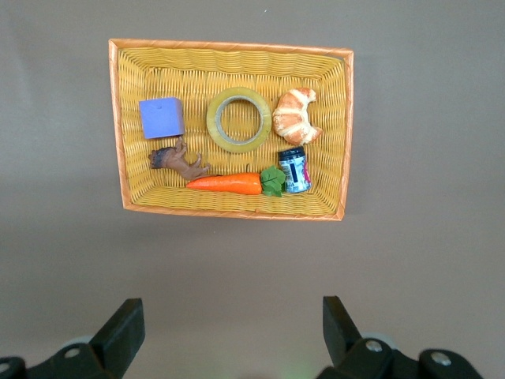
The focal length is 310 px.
<question>wrist cam says up or down from the tool axis for the orange carrot located at 246,183?</question>
<answer>up</answer>
<question>How much up-down offset separates the blue-purple foam block located at 160,114 from the TCP's approach line in the tool frame in centimeters?</question>
<answer>14.6 up</answer>
<question>Work out how the tool tip must move in its own frame to touch the tape located at 233,94. (Unit: centimeters)</question>
<answer>2.1 left; 18.2 up; 38.6 forward</answer>
<question>Does the brown toy animal located at 167,157 appear on the right-hand side relative to the gripper? True or false?</question>
<answer>False.</answer>
